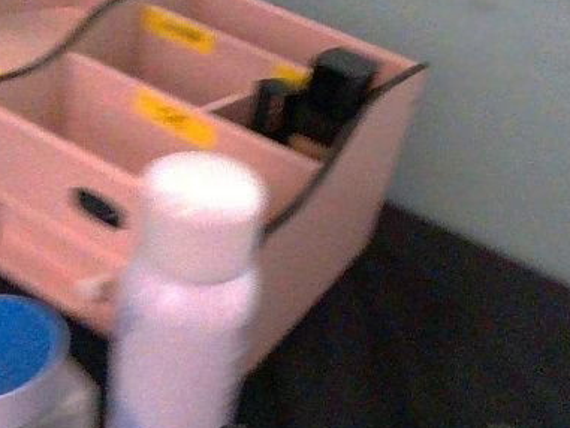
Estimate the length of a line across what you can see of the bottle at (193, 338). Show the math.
True span ~ 4.2 cm
Opposite edges: (116, 326), (246, 347)
Span in pixels = sqrt((246 - 116)**2 + (347 - 326)**2) = 132 px
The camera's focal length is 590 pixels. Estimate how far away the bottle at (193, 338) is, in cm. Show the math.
Depth = focal length * true span / span in pixels = 590 * 4.2 / 132 = 18.8 cm
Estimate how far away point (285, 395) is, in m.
0.308
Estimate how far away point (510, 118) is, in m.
0.441
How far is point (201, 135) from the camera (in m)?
0.305
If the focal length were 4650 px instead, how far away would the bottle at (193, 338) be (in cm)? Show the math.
Depth = focal length * true span / span in pixels = 4650 * 4.2 / 132 = 148.0 cm
